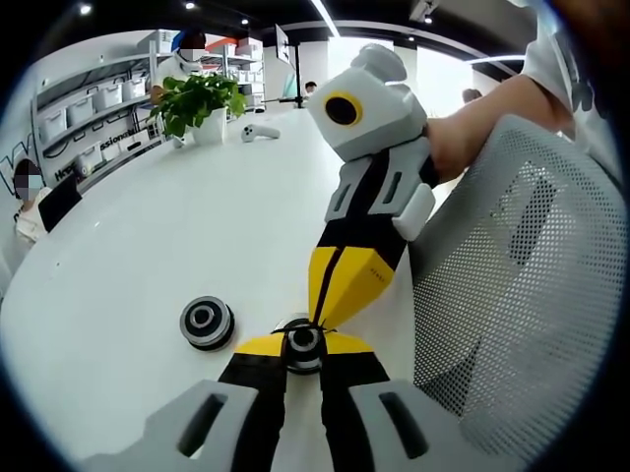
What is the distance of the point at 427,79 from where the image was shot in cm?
326.8

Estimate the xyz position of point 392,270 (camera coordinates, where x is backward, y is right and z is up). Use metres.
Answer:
(-0.110, 0.045, -0.018)

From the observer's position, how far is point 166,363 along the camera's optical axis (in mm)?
113

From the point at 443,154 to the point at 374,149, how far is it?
0.214 feet

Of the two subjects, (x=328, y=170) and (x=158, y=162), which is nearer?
(x=328, y=170)

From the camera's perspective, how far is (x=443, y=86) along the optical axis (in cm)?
313.5

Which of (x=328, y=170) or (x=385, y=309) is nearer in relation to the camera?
(x=385, y=309)

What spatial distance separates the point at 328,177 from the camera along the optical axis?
35.2 cm

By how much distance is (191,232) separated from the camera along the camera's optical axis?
0.238 metres

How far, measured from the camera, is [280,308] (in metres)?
0.161

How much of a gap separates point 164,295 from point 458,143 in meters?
0.311

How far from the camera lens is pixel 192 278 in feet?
0.596

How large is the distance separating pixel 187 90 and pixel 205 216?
0.599m

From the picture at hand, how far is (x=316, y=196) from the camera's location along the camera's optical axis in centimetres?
29.9

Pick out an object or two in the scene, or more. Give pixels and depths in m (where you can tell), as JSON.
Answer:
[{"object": "chair", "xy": [512, 276]}, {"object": "small metal wheel", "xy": [302, 344], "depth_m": 0.120}]

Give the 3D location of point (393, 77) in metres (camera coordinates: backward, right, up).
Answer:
(-0.103, 0.056, 0.112)

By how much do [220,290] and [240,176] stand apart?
0.263 meters

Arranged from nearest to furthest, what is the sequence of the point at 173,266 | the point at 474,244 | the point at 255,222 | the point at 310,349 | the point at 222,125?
the point at 310,349
the point at 474,244
the point at 173,266
the point at 255,222
the point at 222,125
